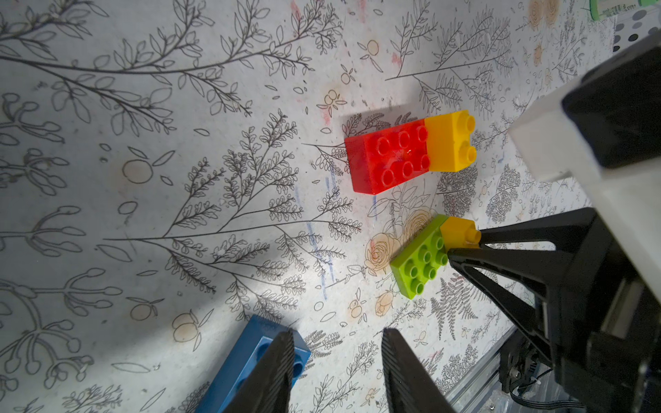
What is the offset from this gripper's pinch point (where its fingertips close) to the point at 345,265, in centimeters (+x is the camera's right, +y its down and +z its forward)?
(0.7, -1.5, 5.6)

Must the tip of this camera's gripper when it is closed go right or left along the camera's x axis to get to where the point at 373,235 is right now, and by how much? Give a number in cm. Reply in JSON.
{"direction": "right", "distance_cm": 2.6}

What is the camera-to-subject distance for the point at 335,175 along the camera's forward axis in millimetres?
139

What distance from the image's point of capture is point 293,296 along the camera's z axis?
13.4 centimetres

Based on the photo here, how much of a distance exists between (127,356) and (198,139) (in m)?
0.090

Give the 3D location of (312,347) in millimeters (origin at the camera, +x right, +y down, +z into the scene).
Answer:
(-14, 82, 146)

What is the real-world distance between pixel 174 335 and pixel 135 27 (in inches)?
4.61

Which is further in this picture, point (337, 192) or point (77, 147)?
point (337, 192)

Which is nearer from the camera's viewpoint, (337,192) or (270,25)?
(270,25)

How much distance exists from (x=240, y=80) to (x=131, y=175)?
57 mm

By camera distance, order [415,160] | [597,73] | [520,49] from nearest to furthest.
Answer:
[597,73]
[415,160]
[520,49]

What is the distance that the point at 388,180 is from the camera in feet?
0.432

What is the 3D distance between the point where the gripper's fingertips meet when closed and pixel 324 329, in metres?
0.059

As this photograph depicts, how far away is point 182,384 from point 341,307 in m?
0.090

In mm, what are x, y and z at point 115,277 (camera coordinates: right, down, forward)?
(-86, 26, 91)

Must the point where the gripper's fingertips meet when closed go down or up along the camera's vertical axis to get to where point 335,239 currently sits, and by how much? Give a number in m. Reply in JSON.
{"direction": "up", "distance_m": 0.032}

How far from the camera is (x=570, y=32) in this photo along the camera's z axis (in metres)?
0.288

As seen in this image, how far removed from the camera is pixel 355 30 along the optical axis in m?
0.132

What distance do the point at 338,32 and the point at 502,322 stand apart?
35.7 centimetres

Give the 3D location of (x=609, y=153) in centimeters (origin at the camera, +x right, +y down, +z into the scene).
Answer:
(9.2, -1.7, 7.7)

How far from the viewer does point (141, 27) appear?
0.281 ft

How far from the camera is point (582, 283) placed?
0.343 ft

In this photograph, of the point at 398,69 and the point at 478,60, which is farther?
the point at 478,60

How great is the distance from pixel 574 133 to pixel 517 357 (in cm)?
36.1

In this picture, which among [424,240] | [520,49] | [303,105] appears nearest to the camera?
[303,105]

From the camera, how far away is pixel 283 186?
0.401 ft

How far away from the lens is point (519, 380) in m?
0.320
